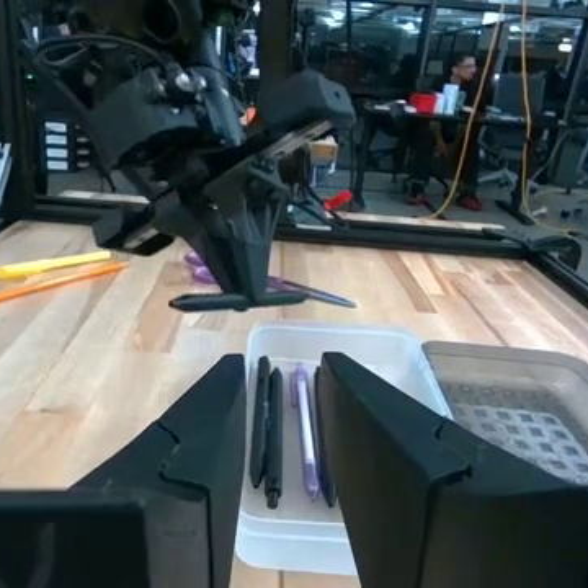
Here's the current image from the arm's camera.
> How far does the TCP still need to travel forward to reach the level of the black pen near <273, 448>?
I'd say 18.8 cm.
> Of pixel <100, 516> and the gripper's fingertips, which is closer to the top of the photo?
The gripper's fingertips are nearer the top of the photo than pixel <100, 516>.
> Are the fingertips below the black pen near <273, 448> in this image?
No.
